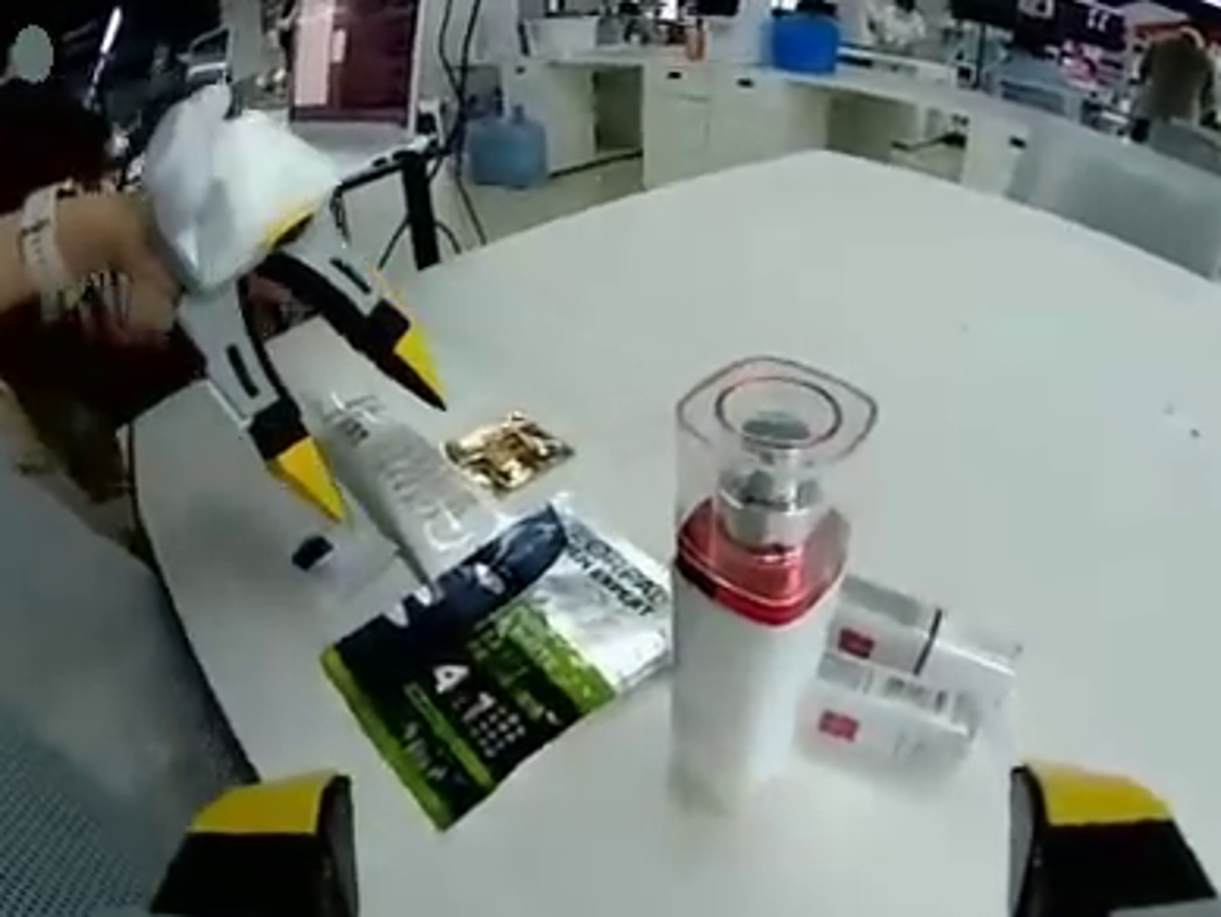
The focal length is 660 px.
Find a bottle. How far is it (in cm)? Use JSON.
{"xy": [767, 431], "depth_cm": 14.2}
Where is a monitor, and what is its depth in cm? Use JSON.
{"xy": [356, 70], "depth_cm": 56.3}
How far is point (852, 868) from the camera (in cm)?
20.9
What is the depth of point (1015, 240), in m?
0.755
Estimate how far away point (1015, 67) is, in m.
2.705
